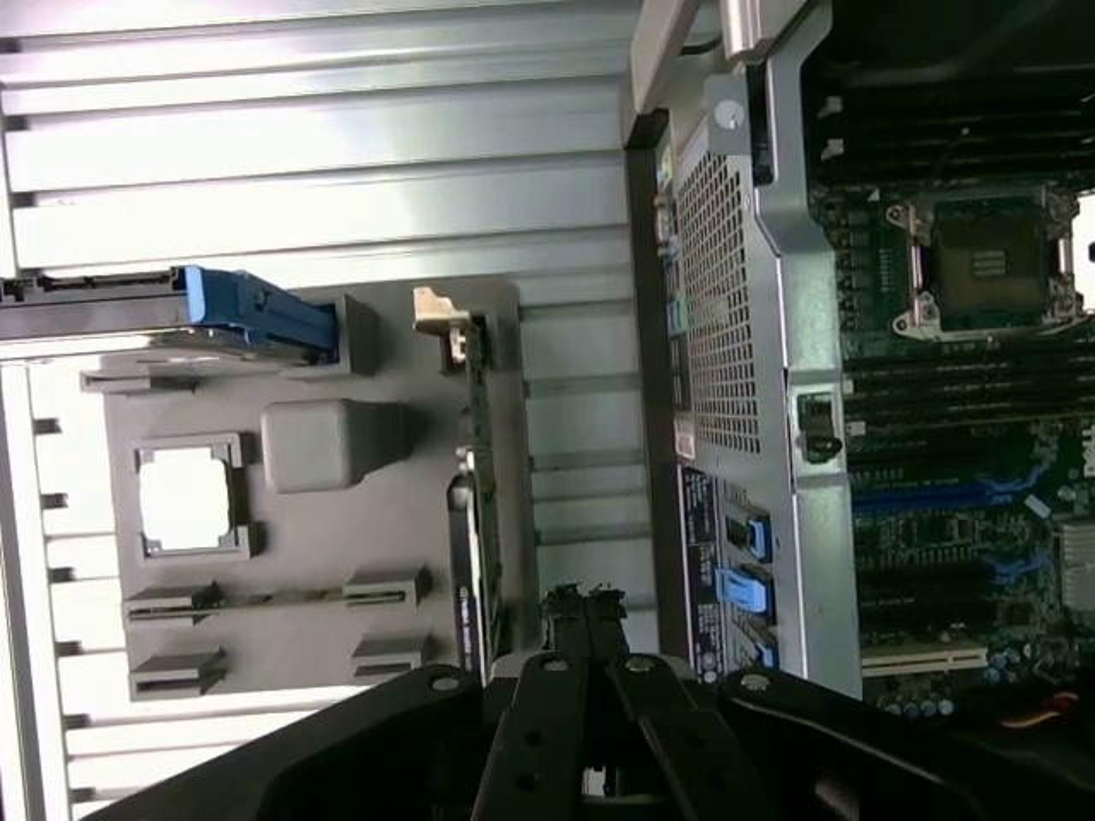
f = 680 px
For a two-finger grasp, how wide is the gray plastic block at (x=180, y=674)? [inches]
0.8 in

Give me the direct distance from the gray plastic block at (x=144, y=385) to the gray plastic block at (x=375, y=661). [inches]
6.7 in

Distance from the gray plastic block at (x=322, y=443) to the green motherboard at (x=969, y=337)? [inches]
12.4 in

